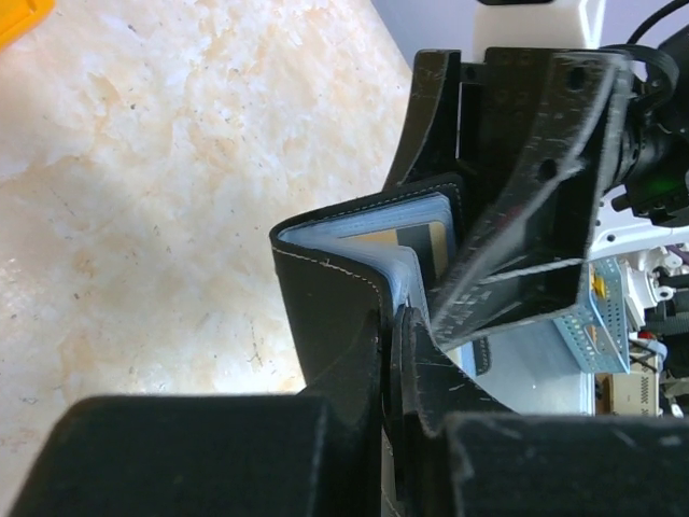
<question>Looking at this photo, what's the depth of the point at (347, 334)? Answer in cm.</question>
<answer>About 15.4 centimetres from the camera.</answer>
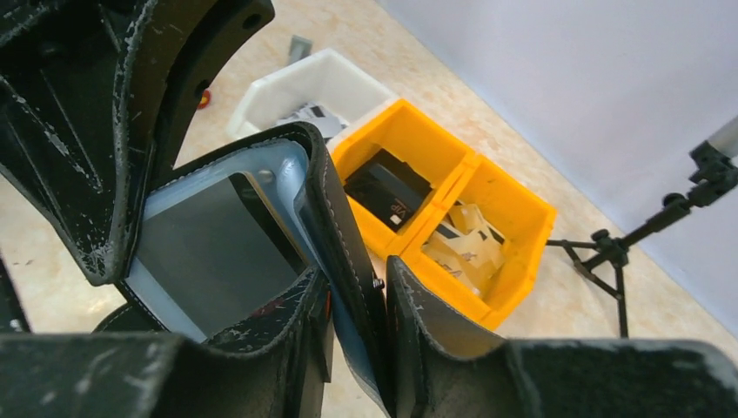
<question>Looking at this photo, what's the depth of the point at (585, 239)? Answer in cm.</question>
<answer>About 56.9 centimetres from the camera.</answer>
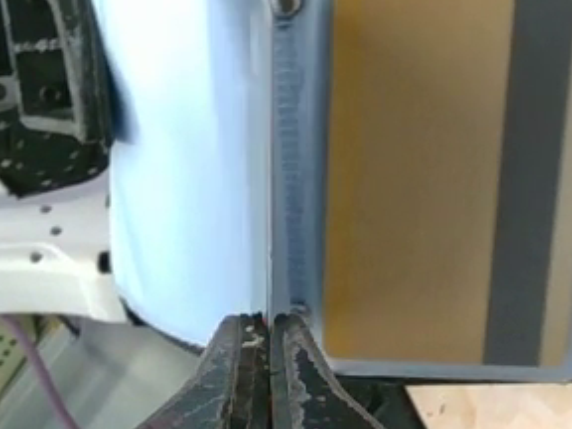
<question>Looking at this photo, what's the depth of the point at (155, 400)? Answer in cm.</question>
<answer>About 70.6 centimetres from the camera.</answer>
